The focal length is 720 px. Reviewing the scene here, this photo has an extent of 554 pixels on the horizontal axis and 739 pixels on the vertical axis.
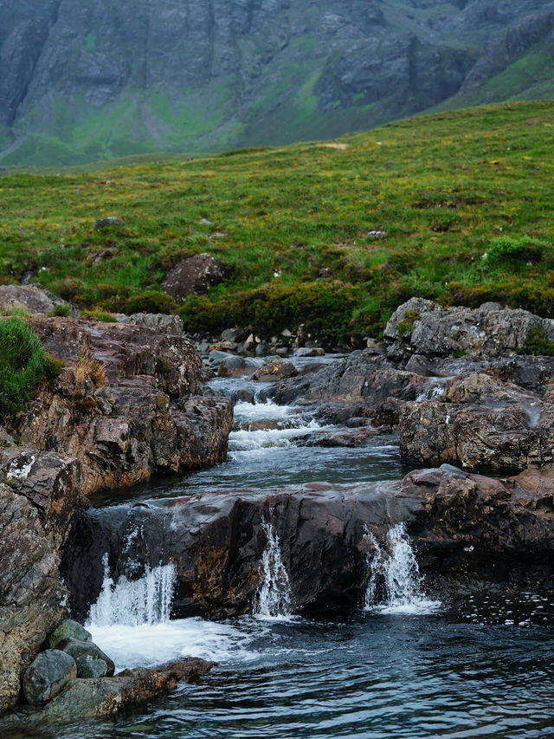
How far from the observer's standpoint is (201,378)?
26.5 m

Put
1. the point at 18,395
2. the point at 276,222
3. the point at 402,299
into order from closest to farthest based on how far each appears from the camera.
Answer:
the point at 18,395 < the point at 402,299 < the point at 276,222

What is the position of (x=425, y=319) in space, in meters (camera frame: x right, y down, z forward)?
(6.39, -2.16, 30.95)

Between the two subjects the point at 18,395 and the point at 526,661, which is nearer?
the point at 526,661

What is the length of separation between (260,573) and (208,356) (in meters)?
22.4

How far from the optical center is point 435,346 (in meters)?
29.7

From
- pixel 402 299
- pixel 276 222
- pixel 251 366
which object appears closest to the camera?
pixel 251 366

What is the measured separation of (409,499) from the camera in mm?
14016

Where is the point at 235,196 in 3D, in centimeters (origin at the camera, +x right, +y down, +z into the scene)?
(-369, -1520, 6312)

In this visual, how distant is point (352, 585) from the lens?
13312 millimetres

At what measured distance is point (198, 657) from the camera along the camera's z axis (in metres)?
11.0

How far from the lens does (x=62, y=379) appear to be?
671 inches

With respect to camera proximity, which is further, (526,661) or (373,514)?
(373,514)

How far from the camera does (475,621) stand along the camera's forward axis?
12039 millimetres

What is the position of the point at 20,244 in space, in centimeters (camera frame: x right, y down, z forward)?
(-1771, -860, 4959)

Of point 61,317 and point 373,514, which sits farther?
point 61,317

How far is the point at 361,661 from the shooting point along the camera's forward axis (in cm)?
1073

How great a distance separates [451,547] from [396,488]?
159cm

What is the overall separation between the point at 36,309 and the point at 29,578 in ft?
71.5

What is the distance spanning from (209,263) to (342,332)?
12.9 metres

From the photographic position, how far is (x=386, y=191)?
58625mm

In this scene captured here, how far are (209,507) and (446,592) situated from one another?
4702mm

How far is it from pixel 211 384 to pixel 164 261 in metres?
20.4
